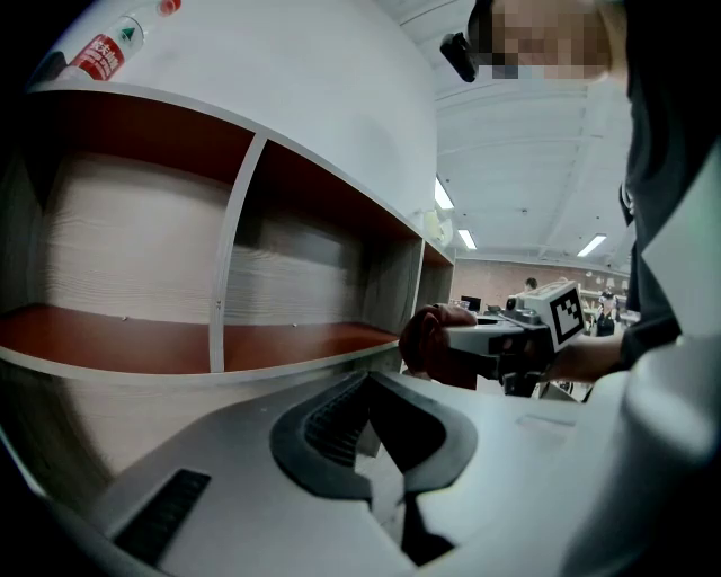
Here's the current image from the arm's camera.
* **camera depth of the cloth at column 427, row 344:** 19.5 cm
* **depth to pixel column 279, row 231:** 25.6 cm
* **3D dist the cloth at column 427, row 344 to pixel column 236, row 189:** 24.8 cm
